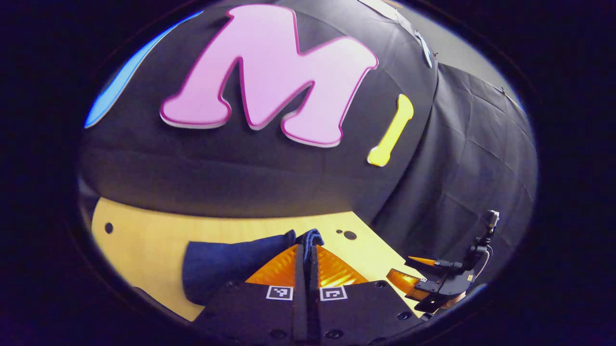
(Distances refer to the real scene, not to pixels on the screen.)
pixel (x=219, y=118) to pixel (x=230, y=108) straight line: 2.3 cm
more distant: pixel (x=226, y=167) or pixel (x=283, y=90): pixel (x=226, y=167)
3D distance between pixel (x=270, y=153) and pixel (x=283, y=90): 12.3 cm
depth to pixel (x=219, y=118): 18.1 cm
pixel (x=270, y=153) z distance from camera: 26.0 cm
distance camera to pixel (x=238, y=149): 23.4 cm
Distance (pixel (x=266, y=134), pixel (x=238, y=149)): 5.3 cm
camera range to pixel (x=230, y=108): 17.9 cm
